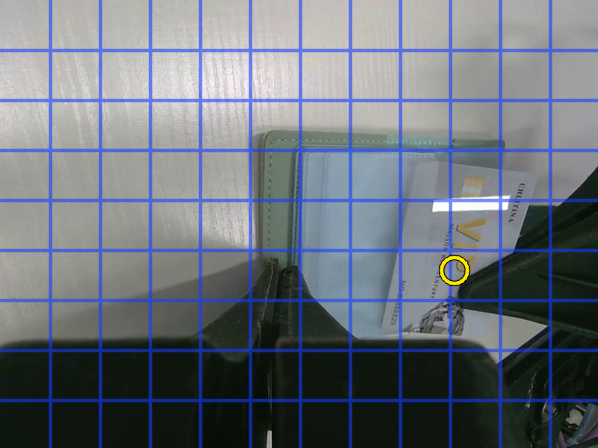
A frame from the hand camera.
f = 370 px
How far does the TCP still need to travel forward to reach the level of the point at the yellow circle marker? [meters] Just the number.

0.014

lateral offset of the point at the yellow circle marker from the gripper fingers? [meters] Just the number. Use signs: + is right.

+0.079

